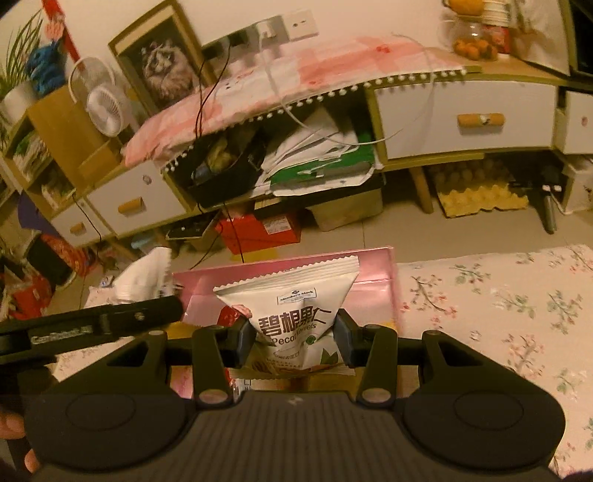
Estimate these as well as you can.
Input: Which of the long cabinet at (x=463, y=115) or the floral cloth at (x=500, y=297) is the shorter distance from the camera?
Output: floral cloth
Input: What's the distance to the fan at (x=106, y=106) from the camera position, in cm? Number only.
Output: 60.8
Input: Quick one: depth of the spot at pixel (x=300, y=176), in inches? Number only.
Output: 22.9
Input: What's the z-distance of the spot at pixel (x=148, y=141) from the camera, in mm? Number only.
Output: 611
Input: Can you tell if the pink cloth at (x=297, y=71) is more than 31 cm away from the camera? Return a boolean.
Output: True
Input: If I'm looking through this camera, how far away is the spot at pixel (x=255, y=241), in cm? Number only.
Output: 81.4
